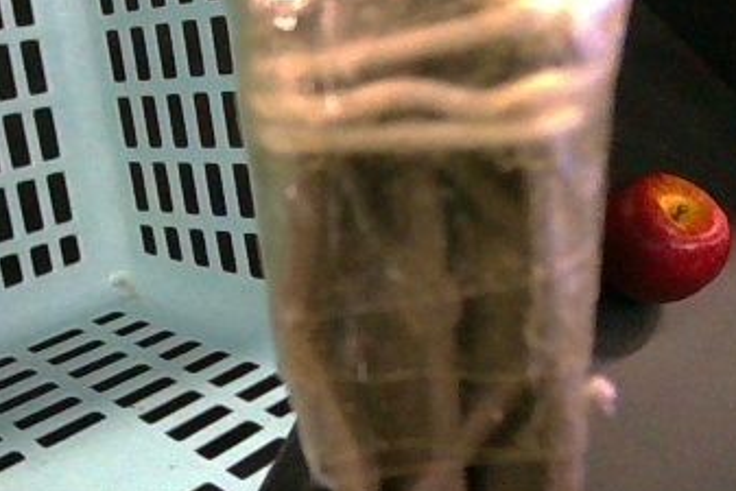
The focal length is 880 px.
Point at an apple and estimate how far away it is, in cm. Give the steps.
Pixel: (667, 243)
Endpoints: (667, 173), (667, 302)
Size in pixels = 302 - 173 = 129 px
True size ≈ 8.8 cm
Depth = focal length · true size / size in pixels = 880 · 8.8 / 129 = 60.0 cm
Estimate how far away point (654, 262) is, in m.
0.548
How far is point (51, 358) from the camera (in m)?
0.318
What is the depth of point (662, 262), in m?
0.546
